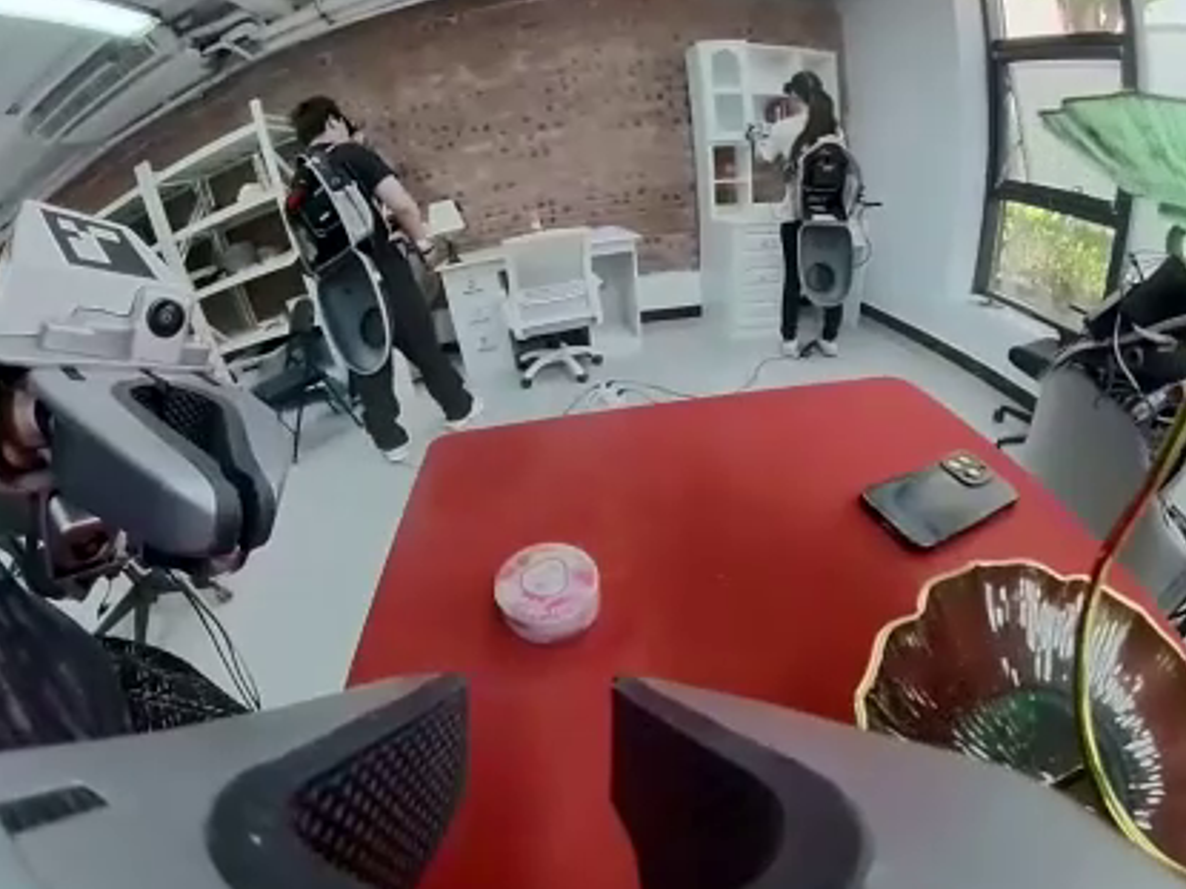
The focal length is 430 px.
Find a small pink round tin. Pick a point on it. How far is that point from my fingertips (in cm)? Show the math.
Where the fingertips would meet: at (508, 666), depth ≈ 10.7 cm
Small pink round tin: at (550, 590), depth ≈ 26.6 cm
Ahead = object depth − fingertip depth = 26.6 − 10.7 = 15.9 cm
Right of the fingertips ≈ 1.6 cm
Down from the fingertips ≈ 2.7 cm
Total distance = √(ahead² + right² + down²) = √(15.9² + 1.6² + 2.7²) = 16.2 cm
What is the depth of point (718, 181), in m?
2.54
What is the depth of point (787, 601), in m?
0.25
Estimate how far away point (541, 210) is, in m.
2.81
